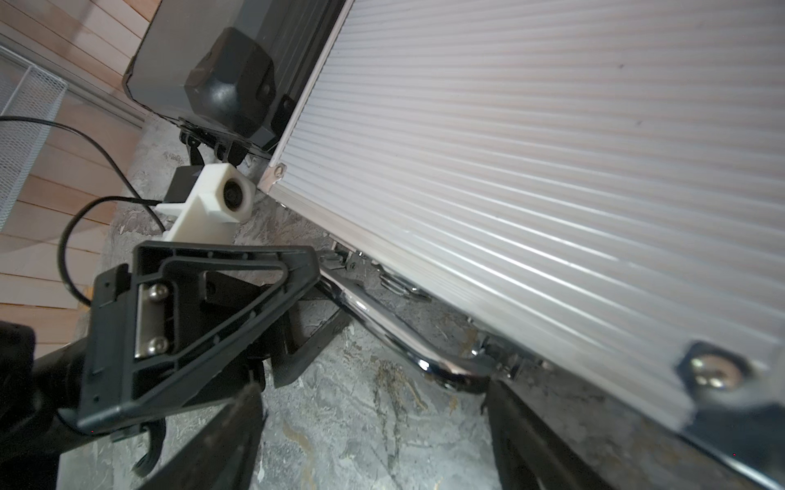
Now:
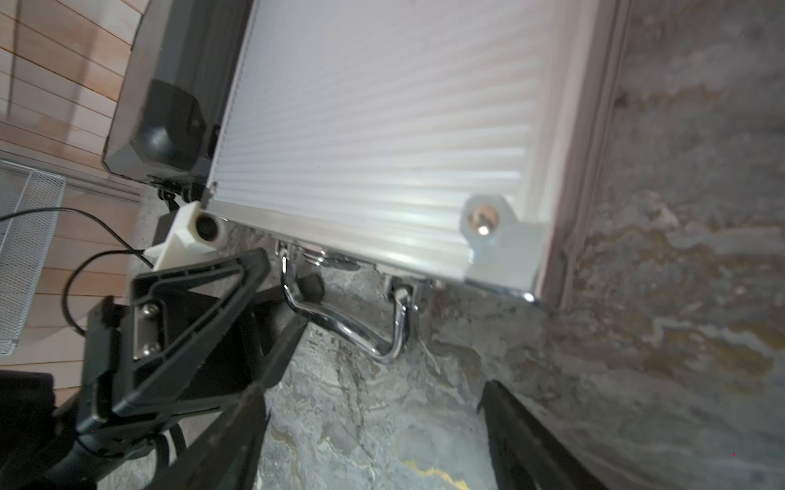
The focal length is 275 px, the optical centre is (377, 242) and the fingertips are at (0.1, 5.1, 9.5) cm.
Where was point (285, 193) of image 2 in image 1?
[378, 212]
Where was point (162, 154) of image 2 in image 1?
[223, 113]
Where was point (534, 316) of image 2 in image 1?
[625, 415]
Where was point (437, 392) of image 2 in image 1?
[493, 452]
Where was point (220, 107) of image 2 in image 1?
[295, 78]
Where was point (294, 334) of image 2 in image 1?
[327, 340]
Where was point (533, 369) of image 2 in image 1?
[614, 466]
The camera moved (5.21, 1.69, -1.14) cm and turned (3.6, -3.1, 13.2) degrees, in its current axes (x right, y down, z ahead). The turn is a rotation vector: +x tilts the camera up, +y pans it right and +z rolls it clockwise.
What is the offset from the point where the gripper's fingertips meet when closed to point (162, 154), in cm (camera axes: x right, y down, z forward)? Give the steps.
In image 1: (223, 113)
Lens distortion: small
Without the rotation = (223, 113) rotated by (-3.6, 3.1, -13.2) degrees = (223, 171)
Shift in x = 223 − 162 = 61 px
Pixels from centre = 223 − 377 = -154 px
Depth = (focal length × move right − pixels from centre × move ahead) ÷ shift = (275 × 5.21 − (-154) × (-1.14)) ÷ 61 = (1432.75 − 175.56) ÷ 61 = 1257.19 ÷ 61 = 20.6 cm
Right of the camera ≈ -16.1 cm
Down from the camera ≈ -6.1 cm
Offset = (right, down, depth) − fingertips = (-16.1, -6.1, 20.6) − (0.1, 5.1, 9.5) = (-16.2, -11.2, 11.1) cm
Between the fingers? no
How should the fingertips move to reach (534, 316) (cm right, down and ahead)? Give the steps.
In image 1: (625, 415)
Lens distortion: small
Without the rotation = (625, 415) rotated by (-3.6, 3.1, -13.2) degrees = (703, 381)
Shift in x = 703 − 534 = 169 px
Pixels from centre = 703 − 377 = 326 px
Depth = (focal length × move right − pixels from centre × move ahead) ÷ shift = (275 × 5.21 − 326 × (-1.14)) ÷ 169 = (1432.75 − (-371.64)) ÷ 169 = 1804.39 ÷ 169 = 10.7 cm
Right of the camera ≈ 6.1 cm
Down from the camera ≈ 2.7 cm
Offset = (right, down, depth) − fingertips = (6.1, 2.7, 10.7) − (0.1, 5.1, 9.5) = (6.0, -2.4, 1.2) cm
Between the fingers? no
